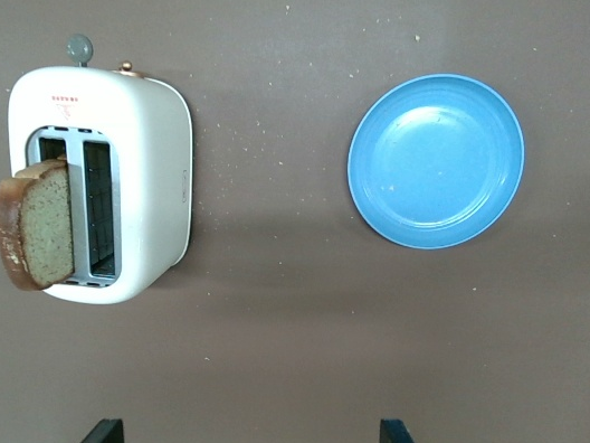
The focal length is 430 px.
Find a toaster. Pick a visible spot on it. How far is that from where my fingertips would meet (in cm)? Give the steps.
Where the fingertips would meet: at (253, 428), depth ≈ 16.4 cm
Toaster: at (119, 124), depth ≈ 37.5 cm
Forward = object depth - fingertip depth = 37.5 - 16.4 = 21.1 cm
Right of the fingertips ≈ -13.1 cm
Down from the fingertips ≈ -18.4 cm
Total distance = √(forward² + right² + down²) = √(21.1² + (-13.1)² + (-18.4)²) = 30.9 cm
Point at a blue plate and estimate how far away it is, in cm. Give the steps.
Pixel: (437, 153)
Edge pixels: (349, 161), (523, 161)
Size in the image = 523 - 349 = 174 px
Real size ≈ 19.7 cm
Distance from the camera = focal length · real size / size in the image = 430 · 19.7 / 174 = 48.7 cm
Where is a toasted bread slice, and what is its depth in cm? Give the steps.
Pixel: (32, 209)
Edge pixels: (30, 167), (37, 288)
Size in the image = √((37 - 30)² + (288 - 167)²) = 121 px
Real size ≈ 10.2 cm
Distance from the camera = focal length · real size / size in the image = 430 · 10.2 / 121 = 36.2 cm
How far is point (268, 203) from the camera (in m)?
0.55
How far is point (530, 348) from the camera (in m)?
0.58
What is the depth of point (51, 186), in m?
0.38
